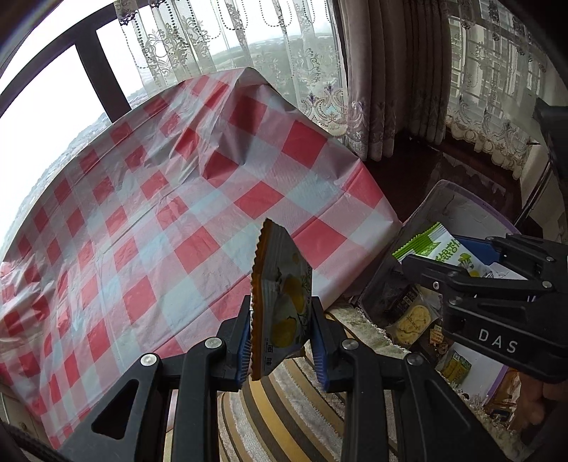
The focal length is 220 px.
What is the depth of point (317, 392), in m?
0.125
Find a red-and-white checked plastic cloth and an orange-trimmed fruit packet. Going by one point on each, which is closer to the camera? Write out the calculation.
Red-and-white checked plastic cloth: at (131, 257), depth ≈ 30.2 cm
Orange-trimmed fruit packet: at (280, 294), depth ≈ 8.6 cm
Comparison: 8.6 < 30.2
Closer to the camera: orange-trimmed fruit packet
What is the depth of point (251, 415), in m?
0.122
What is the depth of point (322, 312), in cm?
10.2
